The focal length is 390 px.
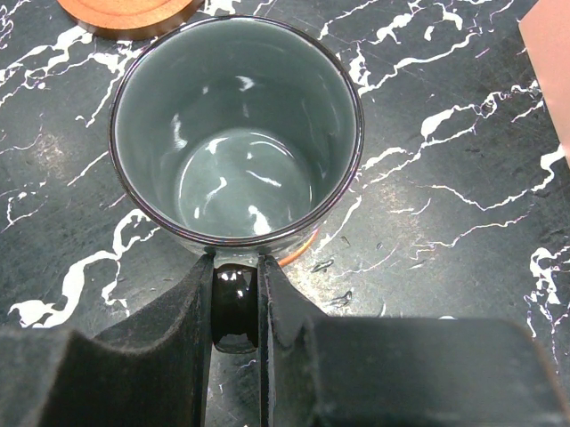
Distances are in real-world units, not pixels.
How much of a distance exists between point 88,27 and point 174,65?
0.468 ft

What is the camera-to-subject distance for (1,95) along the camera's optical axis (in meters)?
0.232

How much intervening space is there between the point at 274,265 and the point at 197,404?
0.162 feet

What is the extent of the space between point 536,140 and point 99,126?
0.269 meters

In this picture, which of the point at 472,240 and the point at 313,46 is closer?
the point at 313,46

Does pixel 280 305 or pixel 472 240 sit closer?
pixel 280 305

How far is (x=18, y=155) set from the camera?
0.224 m

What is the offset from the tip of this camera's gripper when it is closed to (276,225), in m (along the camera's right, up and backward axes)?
(0.015, 0.013, -0.034)

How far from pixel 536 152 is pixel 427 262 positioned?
9.9 cm

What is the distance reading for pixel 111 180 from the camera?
0.733 feet

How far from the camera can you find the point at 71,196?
0.720 feet

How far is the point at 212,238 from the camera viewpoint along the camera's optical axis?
127 mm

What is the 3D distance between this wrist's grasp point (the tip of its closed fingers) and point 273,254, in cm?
1.5

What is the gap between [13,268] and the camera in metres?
0.208

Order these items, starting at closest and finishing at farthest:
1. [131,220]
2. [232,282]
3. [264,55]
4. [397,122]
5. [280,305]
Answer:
[280,305], [232,282], [264,55], [131,220], [397,122]

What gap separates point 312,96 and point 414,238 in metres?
0.112

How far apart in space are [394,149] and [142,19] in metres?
0.180

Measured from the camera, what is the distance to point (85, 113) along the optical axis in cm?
23.3

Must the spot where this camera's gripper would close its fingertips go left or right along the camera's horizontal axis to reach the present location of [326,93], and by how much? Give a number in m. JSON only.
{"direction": "right", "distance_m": 0.035}

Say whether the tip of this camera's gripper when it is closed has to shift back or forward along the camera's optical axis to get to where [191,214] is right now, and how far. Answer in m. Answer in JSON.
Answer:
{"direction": "forward", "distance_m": 0.026}

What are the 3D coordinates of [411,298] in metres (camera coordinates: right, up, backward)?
(0.070, -0.047, -0.218)

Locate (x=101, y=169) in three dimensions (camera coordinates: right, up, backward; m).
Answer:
(-0.110, 0.027, -0.225)

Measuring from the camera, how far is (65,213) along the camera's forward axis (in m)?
0.217

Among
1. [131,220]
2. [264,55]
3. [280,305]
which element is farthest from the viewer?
[131,220]

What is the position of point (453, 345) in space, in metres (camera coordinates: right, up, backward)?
(0.014, -0.011, -0.034)

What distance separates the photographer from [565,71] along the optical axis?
0.776 ft

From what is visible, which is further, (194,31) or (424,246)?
(424,246)
